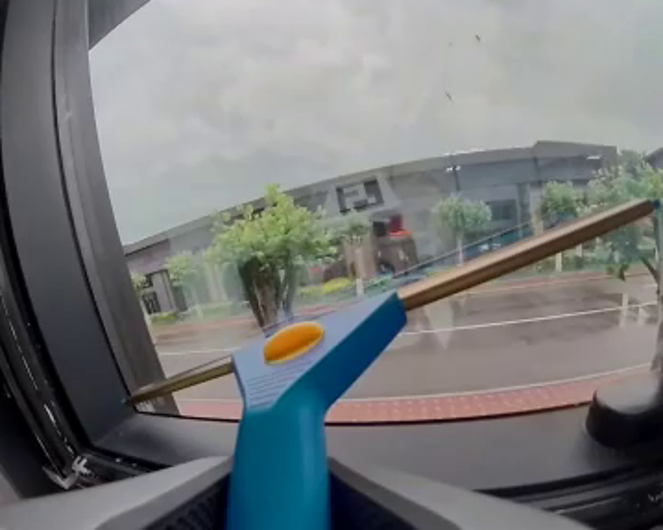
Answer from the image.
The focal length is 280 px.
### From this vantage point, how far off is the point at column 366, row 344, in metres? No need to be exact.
0.11

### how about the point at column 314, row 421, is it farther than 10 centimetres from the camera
nope

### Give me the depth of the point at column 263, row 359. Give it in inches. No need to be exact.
4

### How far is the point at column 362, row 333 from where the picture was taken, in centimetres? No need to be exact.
11

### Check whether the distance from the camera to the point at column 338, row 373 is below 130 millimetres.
yep

